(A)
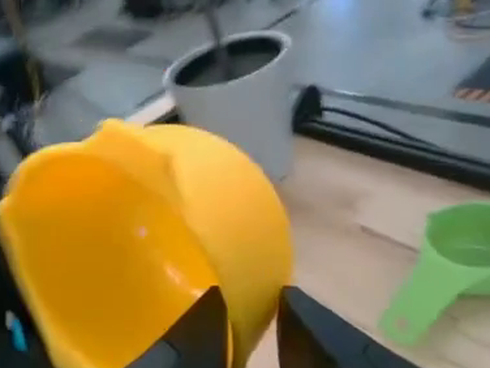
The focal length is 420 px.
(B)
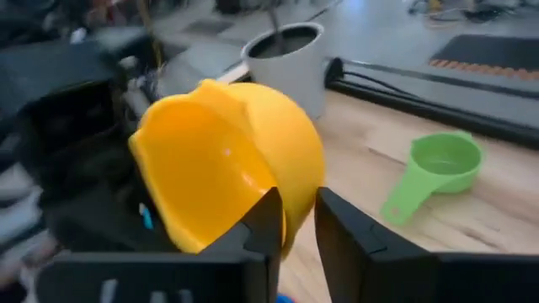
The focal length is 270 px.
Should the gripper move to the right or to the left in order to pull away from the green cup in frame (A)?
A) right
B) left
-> B
